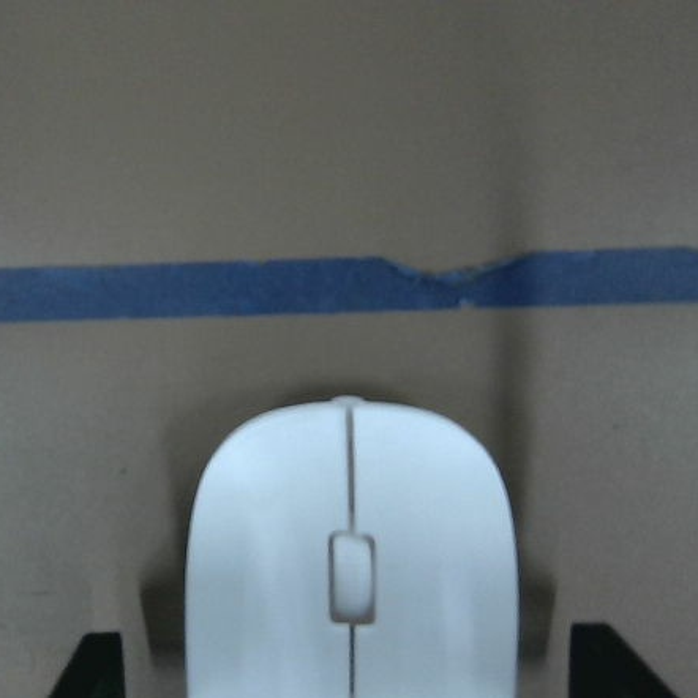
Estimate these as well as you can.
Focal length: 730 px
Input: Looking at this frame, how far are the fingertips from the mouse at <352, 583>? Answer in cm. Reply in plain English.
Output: From the end effector fingertips to the mouse at <352, 583> it is 4.4cm.
